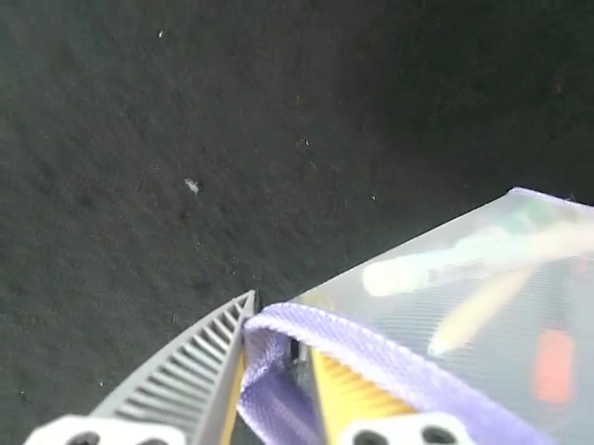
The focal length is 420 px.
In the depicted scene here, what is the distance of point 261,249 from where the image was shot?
0.269 meters

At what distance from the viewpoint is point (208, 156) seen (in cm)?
26.2

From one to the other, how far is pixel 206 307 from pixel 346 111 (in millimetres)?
154

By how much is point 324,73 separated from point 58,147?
0.572 feet

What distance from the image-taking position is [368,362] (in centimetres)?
9.8

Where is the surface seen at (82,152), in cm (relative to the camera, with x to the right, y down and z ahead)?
(-13.0, -4.1, 27.0)

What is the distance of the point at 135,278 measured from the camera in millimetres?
282

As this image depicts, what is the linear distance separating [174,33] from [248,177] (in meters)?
0.095

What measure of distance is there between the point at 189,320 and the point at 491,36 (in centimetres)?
25.0

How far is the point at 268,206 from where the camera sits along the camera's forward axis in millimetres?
264

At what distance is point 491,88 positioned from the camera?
23.8 cm

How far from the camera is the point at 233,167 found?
0.859 ft

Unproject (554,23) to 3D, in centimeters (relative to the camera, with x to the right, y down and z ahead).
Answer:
(14.6, -10.6, 23.0)

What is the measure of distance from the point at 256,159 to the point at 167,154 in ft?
0.185

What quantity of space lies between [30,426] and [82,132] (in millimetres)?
222

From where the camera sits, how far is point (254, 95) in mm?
253

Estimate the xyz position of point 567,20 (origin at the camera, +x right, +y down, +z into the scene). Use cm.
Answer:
(15.3, -10.7, 22.9)

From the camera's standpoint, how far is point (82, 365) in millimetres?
298
